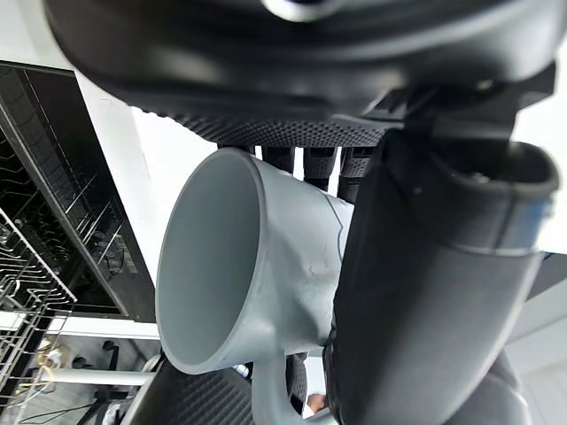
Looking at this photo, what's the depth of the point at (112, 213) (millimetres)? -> approx. 356mm
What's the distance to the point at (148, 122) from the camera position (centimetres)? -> approx. 25cm
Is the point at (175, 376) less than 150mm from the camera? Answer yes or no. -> yes
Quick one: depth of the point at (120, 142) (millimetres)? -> approx. 247mm
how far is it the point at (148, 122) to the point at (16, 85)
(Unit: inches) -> approx. 5in
